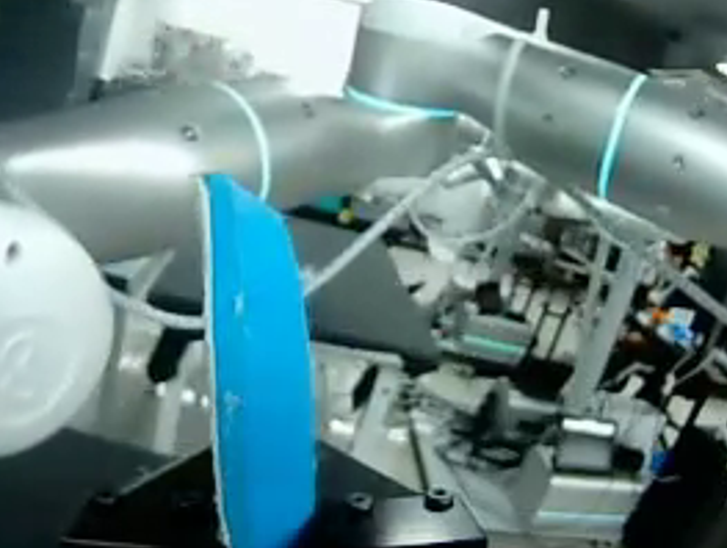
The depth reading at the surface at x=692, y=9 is 3.58 meters.
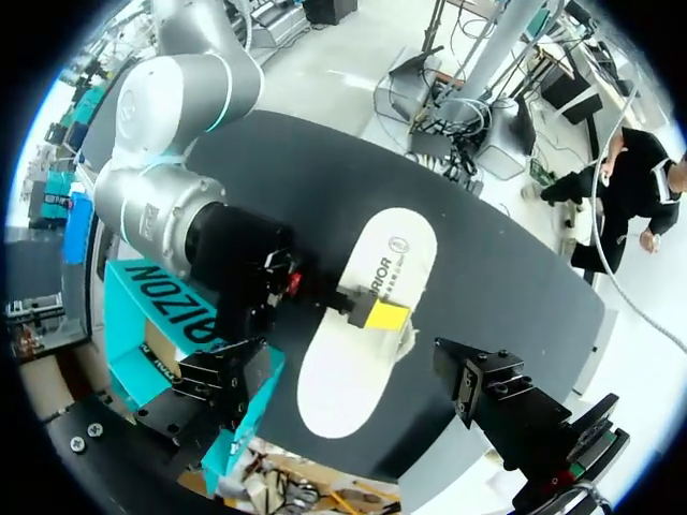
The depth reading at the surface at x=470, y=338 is 0.37 meters.
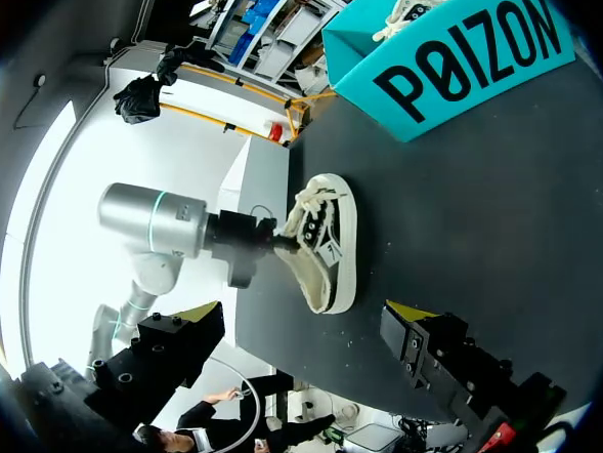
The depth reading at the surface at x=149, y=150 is 1.56 meters.
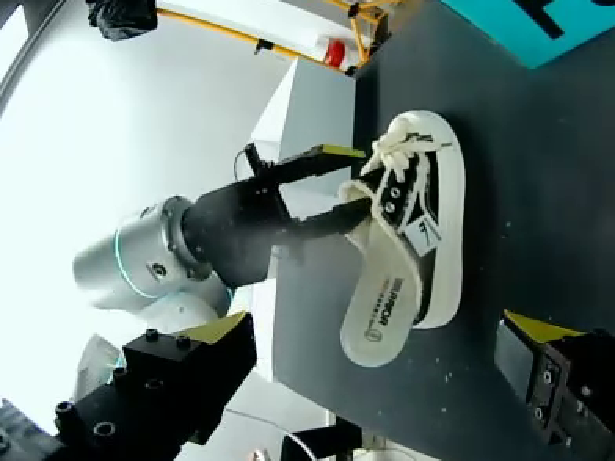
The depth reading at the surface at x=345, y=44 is 2.23 meters.
